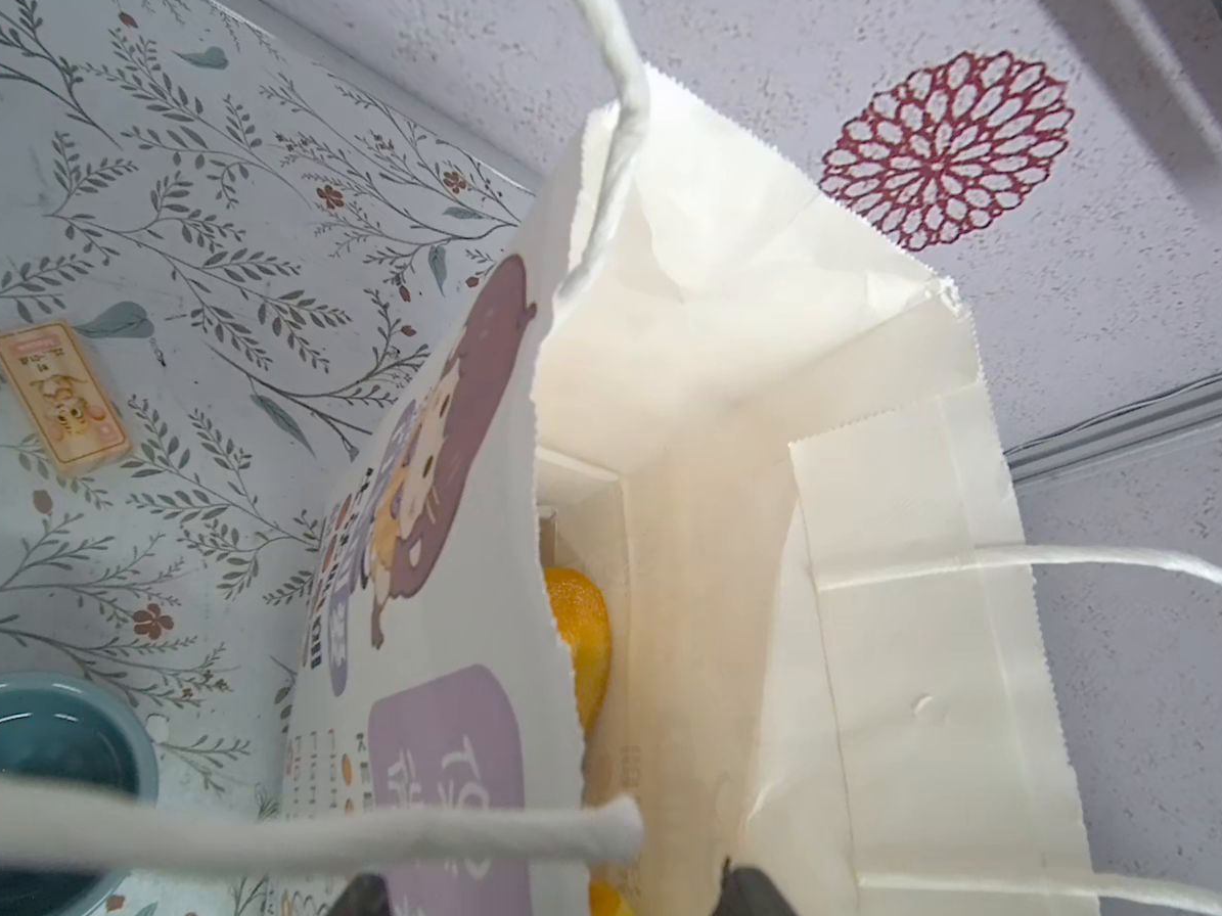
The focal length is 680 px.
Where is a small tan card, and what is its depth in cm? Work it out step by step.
Pixel: (41, 355)
Endpoints: (25, 328), (98, 463)
Size in pixels = √((98 - 25)² + (463 - 328)²) = 153 px
Physical size ≈ 6.2 cm
Distance = focal length · physical size / size in pixels = 680 · 6.2 / 153 = 27.6 cm
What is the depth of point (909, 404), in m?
0.189
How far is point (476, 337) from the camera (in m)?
0.137
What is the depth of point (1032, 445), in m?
0.842
